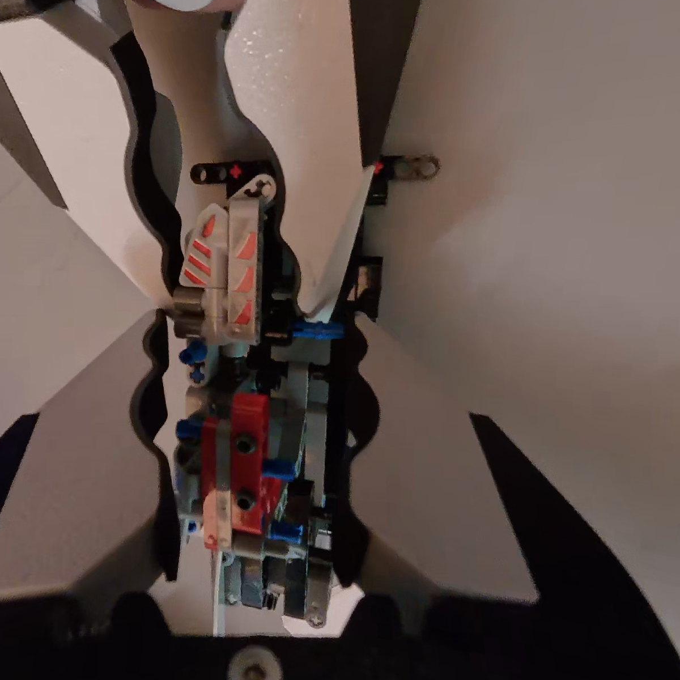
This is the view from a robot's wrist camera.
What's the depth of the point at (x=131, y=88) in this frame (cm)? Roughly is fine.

9 cm.

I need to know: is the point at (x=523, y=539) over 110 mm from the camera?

No.

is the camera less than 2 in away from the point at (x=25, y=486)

No.

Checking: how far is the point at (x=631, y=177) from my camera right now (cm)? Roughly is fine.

17 cm.

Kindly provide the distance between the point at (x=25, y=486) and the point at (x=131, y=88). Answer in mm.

82 mm.

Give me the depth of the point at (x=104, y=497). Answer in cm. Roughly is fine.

7 cm.

